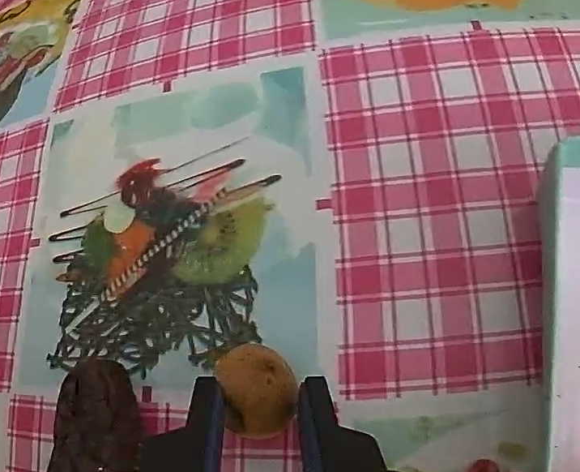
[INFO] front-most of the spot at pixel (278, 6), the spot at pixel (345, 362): the spot at pixel (345, 362)
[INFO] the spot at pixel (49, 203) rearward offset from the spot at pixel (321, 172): 2.5 centimetres
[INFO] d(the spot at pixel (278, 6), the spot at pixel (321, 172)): 8.5 centimetres
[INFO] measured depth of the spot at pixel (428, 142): 16.1 centimetres
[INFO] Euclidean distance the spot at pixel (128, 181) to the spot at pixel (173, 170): 2.0 centimetres
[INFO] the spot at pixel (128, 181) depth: 18.5 centimetres
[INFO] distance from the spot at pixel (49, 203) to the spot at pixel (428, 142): 15.2 centimetres
